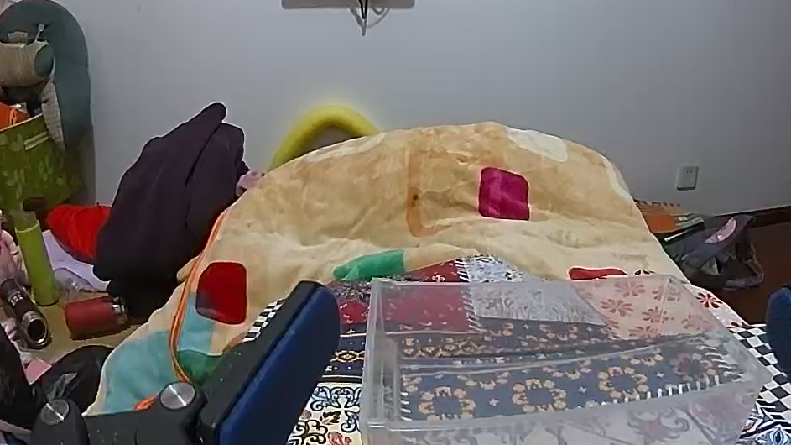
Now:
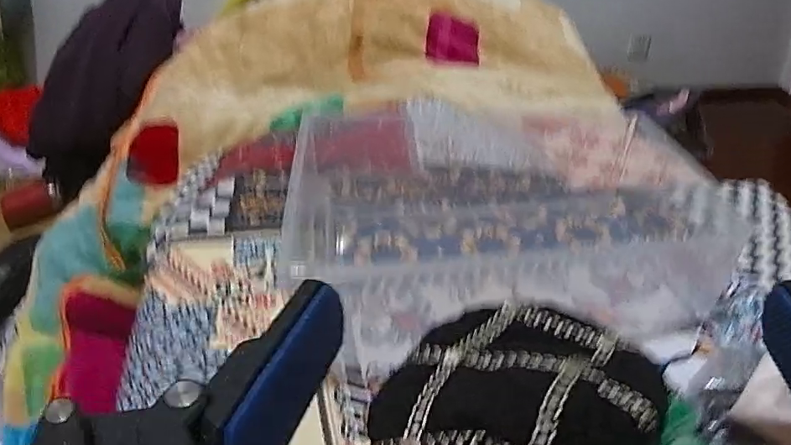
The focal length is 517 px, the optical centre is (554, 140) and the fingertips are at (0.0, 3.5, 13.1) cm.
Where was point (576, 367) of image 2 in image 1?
out of view
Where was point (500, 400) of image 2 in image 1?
out of view
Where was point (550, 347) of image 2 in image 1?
out of view
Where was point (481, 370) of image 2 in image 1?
out of view
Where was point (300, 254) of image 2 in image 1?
[373, 409]
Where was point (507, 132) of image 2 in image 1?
[556, 285]
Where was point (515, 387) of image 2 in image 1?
out of view
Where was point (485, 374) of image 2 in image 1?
out of view
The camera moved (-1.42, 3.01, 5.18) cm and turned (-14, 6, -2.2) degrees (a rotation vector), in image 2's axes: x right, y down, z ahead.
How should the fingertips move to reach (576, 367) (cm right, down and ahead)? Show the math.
In image 1: out of view, so can't triangulate
Depth by eye ≈ 18.5 cm
Right of the camera ≈ 0.9 cm
Down from the camera ≈ 8.7 cm
From the fingertips = (right, down, depth) - fingertips = (0.9, 8.7, 18.5) - (0.0, 3.5, 13.1) = (0.9, 5.2, 5.4) cm
Is that point where the fingertips would close? no
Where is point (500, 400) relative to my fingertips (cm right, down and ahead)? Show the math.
In image 1: out of view, so can't triangulate
Depth by eye ≈ 16.1 cm
Right of the camera ≈ -1.8 cm
Down from the camera ≈ 8.9 cm
From the fingertips = (right, down, depth) - fingertips = (-1.8, 8.9, 16.1) - (0.0, 3.5, 13.1) = (-1.8, 5.4, 3.0) cm
Is that point where the fingertips would close? no
